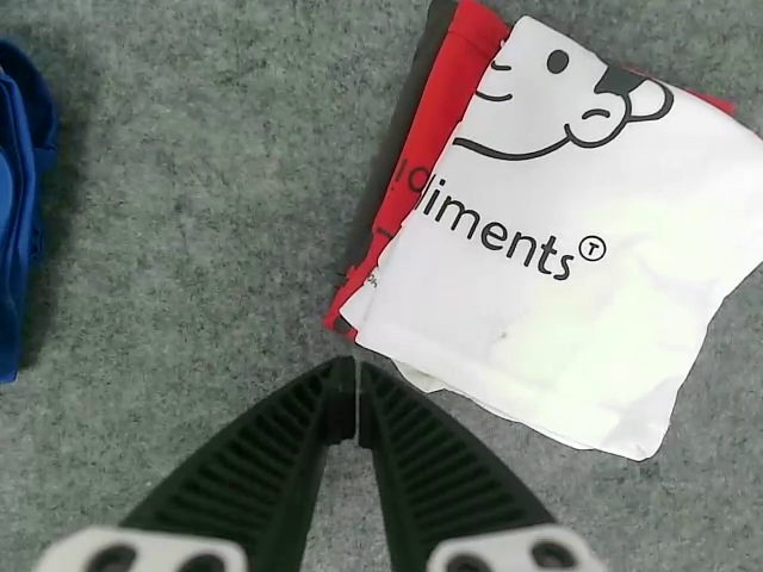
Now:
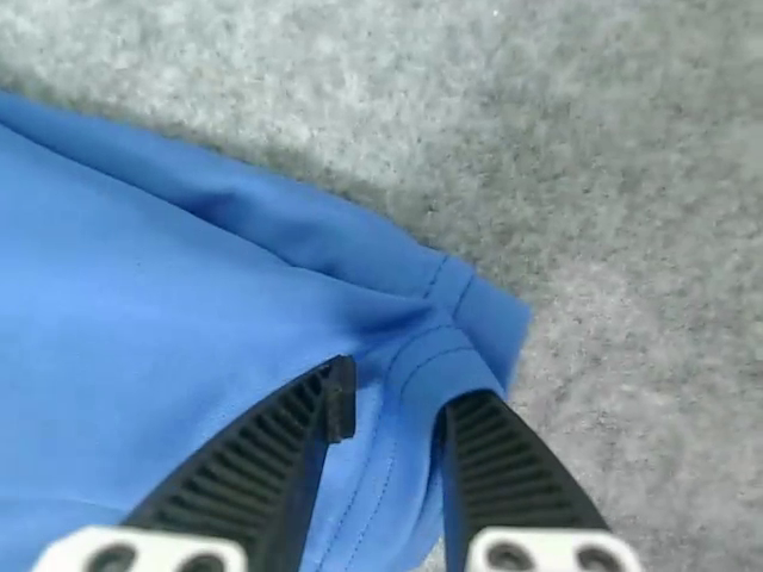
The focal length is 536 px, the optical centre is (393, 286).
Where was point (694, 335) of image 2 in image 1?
[172, 65]
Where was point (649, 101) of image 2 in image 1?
out of view
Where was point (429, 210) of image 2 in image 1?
out of view
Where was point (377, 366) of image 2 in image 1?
out of view
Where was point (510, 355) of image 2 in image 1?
[43, 91]
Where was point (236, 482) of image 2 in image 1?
on the gripper
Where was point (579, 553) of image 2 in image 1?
on the gripper
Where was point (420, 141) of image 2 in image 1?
out of view
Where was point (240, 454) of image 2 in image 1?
on the gripper
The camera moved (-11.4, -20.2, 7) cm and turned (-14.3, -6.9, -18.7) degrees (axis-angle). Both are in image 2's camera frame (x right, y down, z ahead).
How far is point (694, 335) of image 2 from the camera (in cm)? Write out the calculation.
In image 1: (172, 65)
Lens distortion: small
With the camera's turn undone = (172, 65) rotated by (14.3, 6.9, 18.7) degrees = (329, -160)
Shift in y = -160 - 335 = -495 px
Pixels from centre = -160 - 286 = -446 px
Depth = (focal length · move down - pixels from centre · move ahead) / shift = (536 · (-20.2) - (-446) · 7) / (-495) = (-10827.2 - (-3122)) / (-495) = -7705.2 / (-495) = 15.6 cm
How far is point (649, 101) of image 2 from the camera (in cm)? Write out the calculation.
In image 1: out of view, so can't triangulate
Depth ≈ 13.5 cm
